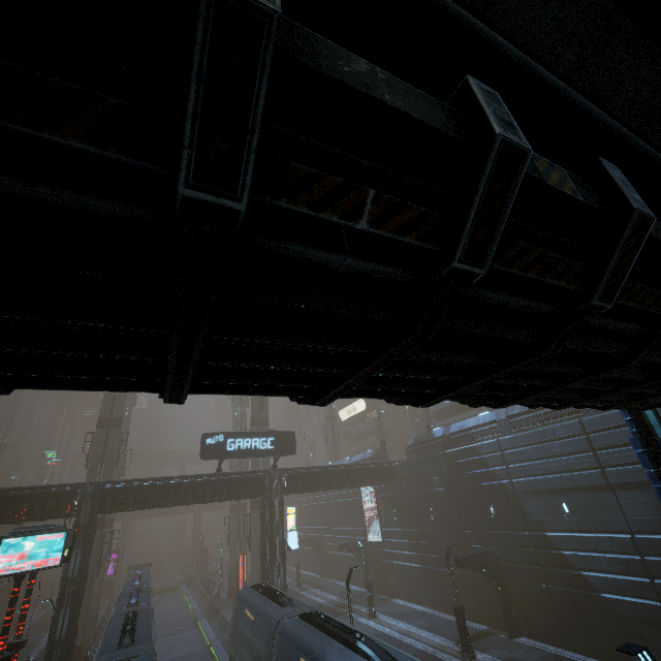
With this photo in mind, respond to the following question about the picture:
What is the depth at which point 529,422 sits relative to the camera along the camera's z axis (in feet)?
76.0

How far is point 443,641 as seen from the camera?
2217cm

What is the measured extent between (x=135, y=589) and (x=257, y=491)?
9998 millimetres

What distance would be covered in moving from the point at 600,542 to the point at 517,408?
853 centimetres

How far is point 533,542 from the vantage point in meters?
21.5

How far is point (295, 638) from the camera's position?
1416cm

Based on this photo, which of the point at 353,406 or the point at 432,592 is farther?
the point at 353,406

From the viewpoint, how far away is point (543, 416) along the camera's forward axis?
22.2 metres

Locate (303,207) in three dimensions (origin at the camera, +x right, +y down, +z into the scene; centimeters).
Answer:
(-12, -53, 143)

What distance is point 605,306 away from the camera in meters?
2.40

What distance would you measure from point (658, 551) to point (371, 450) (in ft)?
88.8

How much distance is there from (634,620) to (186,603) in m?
49.6

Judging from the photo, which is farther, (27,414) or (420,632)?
(27,414)

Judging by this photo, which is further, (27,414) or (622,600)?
(27,414)

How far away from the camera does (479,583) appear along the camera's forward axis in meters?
24.5

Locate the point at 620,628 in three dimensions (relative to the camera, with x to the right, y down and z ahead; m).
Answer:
(15.19, 15.62, 17.33)

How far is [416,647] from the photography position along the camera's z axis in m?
21.9

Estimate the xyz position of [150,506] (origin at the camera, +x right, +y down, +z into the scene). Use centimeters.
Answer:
(-1338, 1307, 2453)

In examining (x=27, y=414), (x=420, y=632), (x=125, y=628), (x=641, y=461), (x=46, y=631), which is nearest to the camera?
(x=641, y=461)

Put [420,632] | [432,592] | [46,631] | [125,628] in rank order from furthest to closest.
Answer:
1. [46,631]
2. [432,592]
3. [420,632]
4. [125,628]

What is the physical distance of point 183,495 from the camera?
25453 mm

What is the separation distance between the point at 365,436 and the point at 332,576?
945 inches

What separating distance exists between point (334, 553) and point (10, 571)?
38056 millimetres
